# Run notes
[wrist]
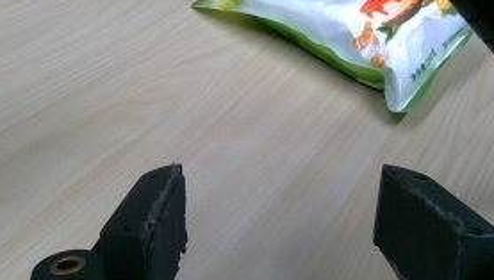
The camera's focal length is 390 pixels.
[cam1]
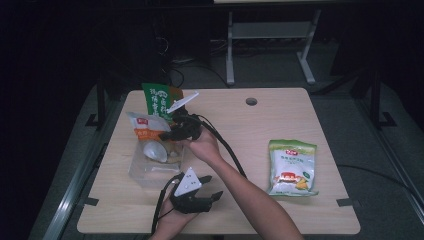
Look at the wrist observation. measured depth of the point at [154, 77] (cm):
27.3
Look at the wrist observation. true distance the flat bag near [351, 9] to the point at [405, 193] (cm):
21.6
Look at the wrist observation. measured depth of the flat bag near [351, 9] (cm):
27.5
